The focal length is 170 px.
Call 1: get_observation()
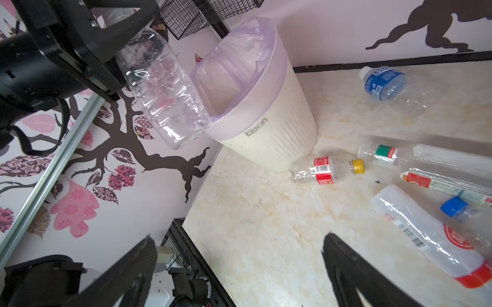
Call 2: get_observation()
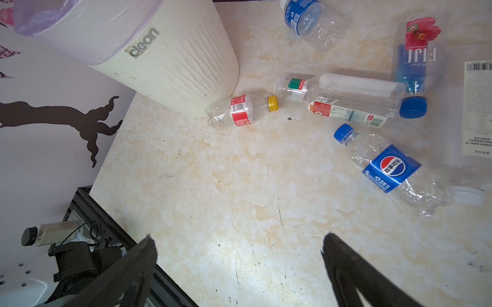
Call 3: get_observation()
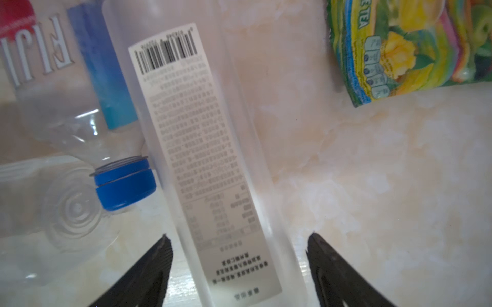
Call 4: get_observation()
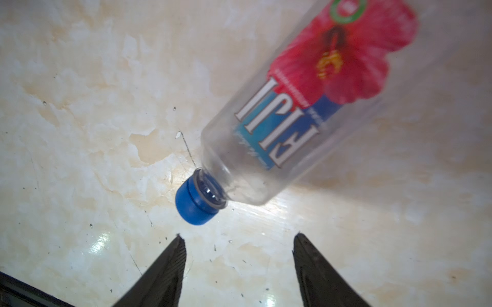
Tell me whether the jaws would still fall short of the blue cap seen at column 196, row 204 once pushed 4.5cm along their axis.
No
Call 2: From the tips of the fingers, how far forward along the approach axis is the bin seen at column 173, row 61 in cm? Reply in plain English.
That'd be 24.8cm.
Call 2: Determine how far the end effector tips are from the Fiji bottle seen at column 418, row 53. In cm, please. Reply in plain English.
38.0cm away.
